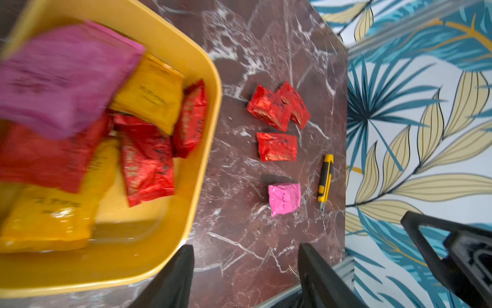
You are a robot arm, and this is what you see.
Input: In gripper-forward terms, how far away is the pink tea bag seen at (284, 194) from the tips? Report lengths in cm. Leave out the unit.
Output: 20.7
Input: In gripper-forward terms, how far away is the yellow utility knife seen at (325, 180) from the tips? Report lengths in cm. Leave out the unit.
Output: 33.6
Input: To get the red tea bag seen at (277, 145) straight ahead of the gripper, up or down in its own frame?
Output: down
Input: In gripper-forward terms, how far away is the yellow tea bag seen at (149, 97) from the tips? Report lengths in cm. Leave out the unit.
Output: 12.0
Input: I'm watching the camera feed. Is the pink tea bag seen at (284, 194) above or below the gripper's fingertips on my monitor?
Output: above
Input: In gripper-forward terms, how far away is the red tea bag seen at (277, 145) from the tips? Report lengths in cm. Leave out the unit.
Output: 25.7
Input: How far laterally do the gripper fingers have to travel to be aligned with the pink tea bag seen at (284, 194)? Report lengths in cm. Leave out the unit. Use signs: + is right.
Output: 7.8
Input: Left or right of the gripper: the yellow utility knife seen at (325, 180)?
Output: right
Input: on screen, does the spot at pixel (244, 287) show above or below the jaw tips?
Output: below
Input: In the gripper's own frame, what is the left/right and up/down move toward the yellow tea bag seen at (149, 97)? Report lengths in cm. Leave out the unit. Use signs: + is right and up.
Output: (-9.9, 5.6)
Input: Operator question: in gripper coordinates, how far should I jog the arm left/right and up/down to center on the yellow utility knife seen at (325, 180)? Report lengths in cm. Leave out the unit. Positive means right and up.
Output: (22.5, -19.2)
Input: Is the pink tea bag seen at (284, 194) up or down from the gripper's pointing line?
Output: down
